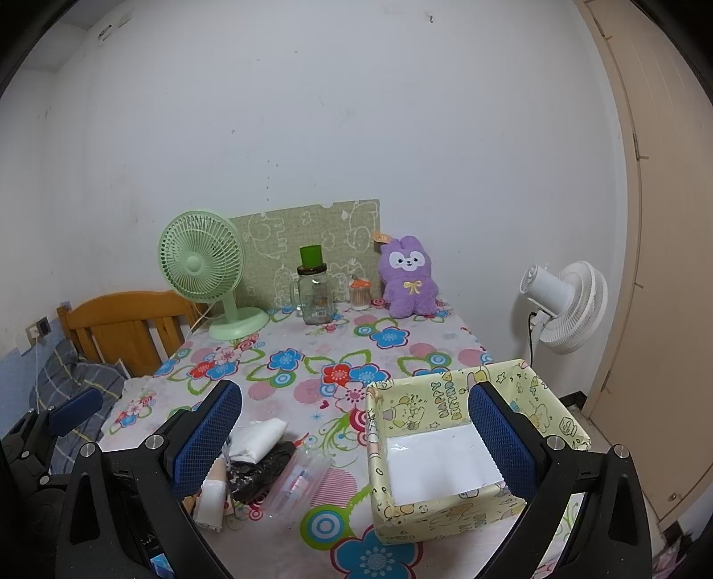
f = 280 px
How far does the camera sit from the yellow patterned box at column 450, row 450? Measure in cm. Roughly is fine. 28 cm
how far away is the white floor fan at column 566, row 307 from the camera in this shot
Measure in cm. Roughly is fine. 61 cm
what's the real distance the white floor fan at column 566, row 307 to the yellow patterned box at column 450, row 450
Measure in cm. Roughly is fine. 61 cm
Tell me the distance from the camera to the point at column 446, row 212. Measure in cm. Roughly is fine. 72 cm
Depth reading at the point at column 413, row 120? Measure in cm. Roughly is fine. 62 cm
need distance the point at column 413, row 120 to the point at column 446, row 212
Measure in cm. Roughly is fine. 28 cm
